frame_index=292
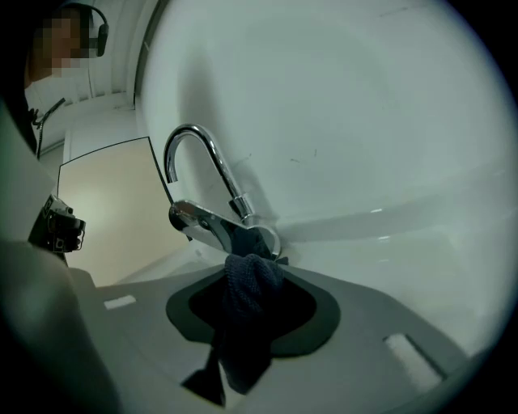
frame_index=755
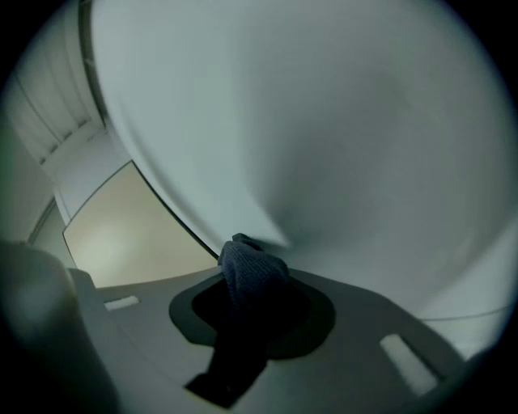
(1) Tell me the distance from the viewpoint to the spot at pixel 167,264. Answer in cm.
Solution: 67.5
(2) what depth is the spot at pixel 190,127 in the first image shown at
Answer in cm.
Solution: 16.6
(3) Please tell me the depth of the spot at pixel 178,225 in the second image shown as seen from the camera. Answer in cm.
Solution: 77.7
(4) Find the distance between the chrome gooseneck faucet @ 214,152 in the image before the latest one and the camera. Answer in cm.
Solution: 17.4
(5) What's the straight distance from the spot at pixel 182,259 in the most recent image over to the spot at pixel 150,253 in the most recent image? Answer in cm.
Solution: 24.0
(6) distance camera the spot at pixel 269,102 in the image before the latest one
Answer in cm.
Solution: 15.9
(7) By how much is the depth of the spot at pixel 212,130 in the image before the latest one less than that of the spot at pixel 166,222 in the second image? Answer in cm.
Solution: 48.5
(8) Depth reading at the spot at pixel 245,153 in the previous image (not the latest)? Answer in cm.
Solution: 22.7
